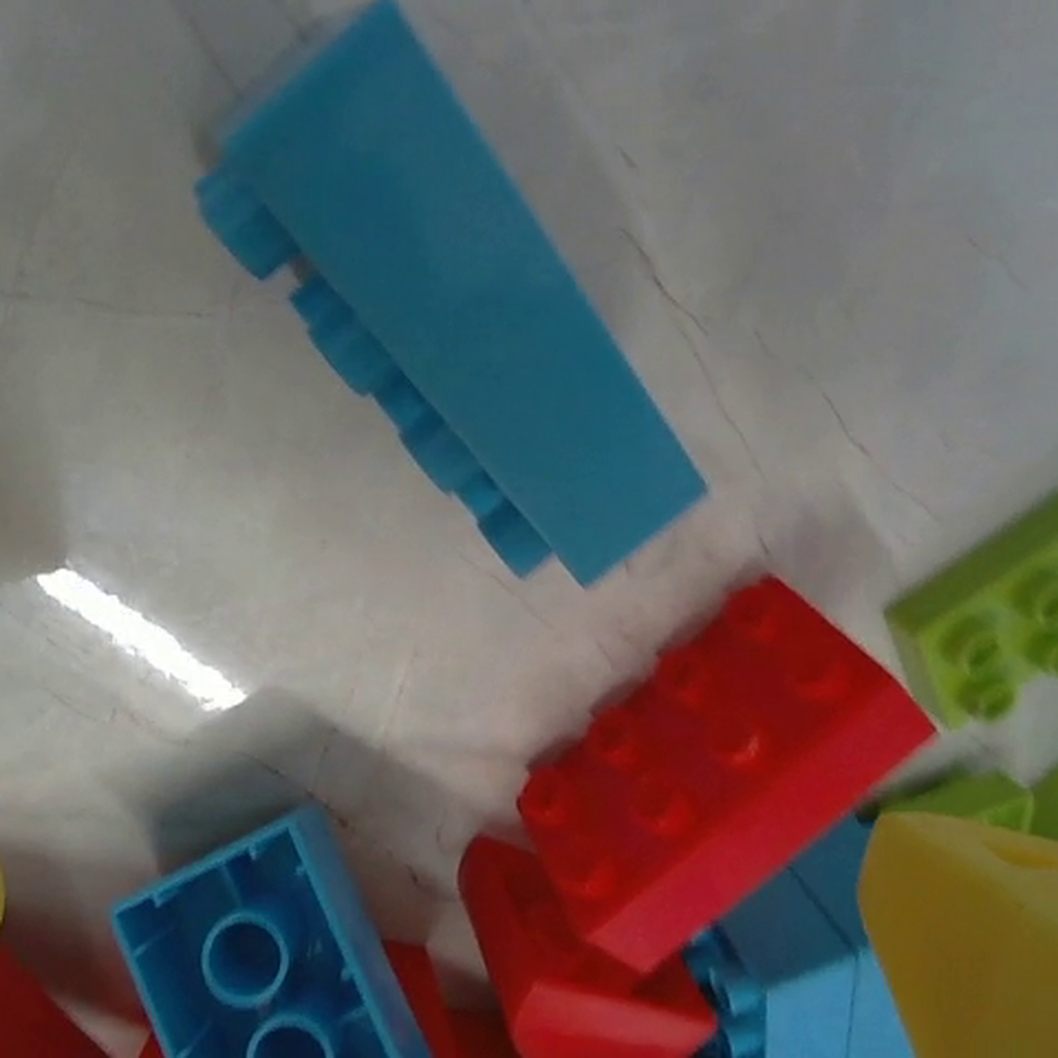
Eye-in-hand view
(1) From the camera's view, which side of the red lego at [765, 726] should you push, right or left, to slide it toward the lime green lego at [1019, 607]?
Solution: left
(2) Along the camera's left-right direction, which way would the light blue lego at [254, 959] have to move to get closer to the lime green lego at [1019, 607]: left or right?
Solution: right
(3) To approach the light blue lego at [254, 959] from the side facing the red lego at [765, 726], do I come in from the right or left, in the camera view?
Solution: right
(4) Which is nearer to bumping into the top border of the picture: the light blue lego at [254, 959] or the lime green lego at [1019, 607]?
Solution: the lime green lego
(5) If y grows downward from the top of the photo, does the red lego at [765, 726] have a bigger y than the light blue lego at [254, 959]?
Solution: no
